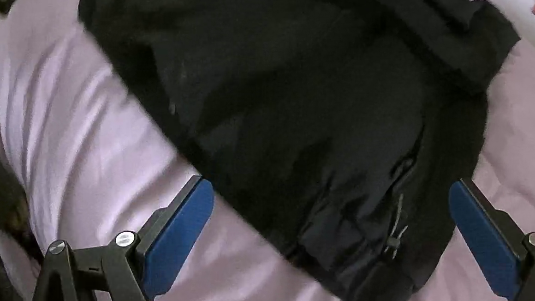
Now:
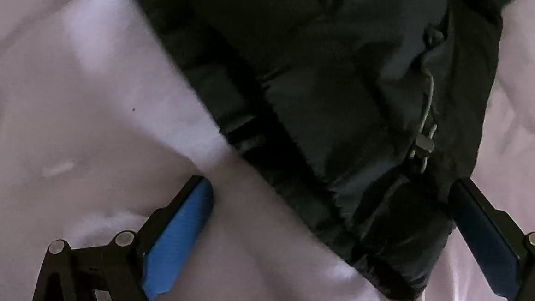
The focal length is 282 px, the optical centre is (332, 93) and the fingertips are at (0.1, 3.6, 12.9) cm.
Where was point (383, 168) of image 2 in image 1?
[366, 260]
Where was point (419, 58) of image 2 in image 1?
[391, 189]
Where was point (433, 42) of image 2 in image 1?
[402, 171]
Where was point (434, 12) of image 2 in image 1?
[405, 148]
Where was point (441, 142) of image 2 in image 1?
[408, 239]
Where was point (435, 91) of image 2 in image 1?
[405, 204]
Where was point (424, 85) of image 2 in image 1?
[393, 205]
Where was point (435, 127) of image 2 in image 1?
[405, 228]
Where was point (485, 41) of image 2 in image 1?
[467, 134]
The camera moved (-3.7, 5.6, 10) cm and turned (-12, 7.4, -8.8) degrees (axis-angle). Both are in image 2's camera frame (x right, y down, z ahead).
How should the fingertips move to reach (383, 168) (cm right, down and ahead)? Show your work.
Same point in image 1: (366, 260)
Lens distortion: large, but it mostly cancels out here
Without the rotation = (366, 260) rotated by (12, -7.4, 8.8) degrees = (309, 188)
Parallax in x = 309 - 383 = -74 px
Pixels from centre = 309 - 332 = -23 px
Depth = (focal length * move right - pixels from centre * move ahead) / parallax = (282 * (-3.7) - (-23) * 10) / (-74) = (-1043.4 - (-230)) / (-74) = -813.4 / (-74) = 11.0 cm
Right of the camera: about 2.1 cm
Down from the camera: about 3.0 cm
Offset = (right, down, depth) - fingertips = (2.1, 3.0, 11.0) - (0.1, 3.6, 12.9) = (2.0, -0.6, -1.9) cm
Would closing now pinch that exact spot? maybe
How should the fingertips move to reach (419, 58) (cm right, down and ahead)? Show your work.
Same point in image 1: (391, 189)
Lens distortion: small
Without the rotation = (391, 189) rotated by (12, -7.4, 8.8) degrees = (342, 130)
Parallax in x = 342 - 419 = -77 px
Pixels from centre = 342 - 332 = 10 px
Depth = (focal length * move right - pixels from centre * move ahead) / parallax = (282 * (-3.7) - 10 * 10) / (-77) = (-1043.4 - 100) / (-77) = -1143.4 / (-77) = 14.8 cm
Right of the camera: about 4.8 cm
Down from the camera: about -1.9 cm
Offset = (right, down, depth) - fingertips = (4.8, -1.9, 14.8) - (0.1, 3.6, 12.9) = (4.7, -5.5, 1.9) cm
Would closing now pinch that exact spot? no
